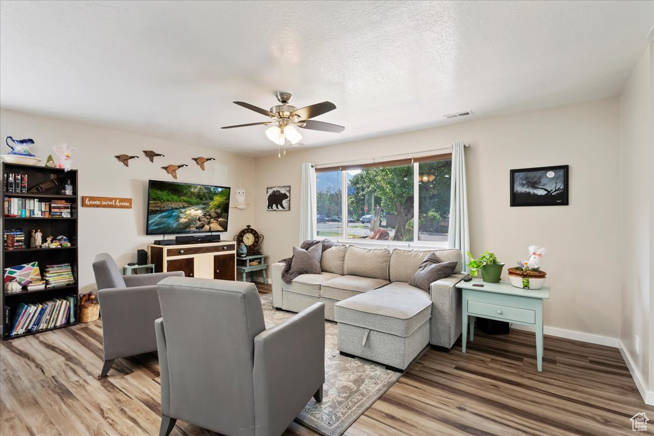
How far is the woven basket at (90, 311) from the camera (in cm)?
393.2
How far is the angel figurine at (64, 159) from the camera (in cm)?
374.4
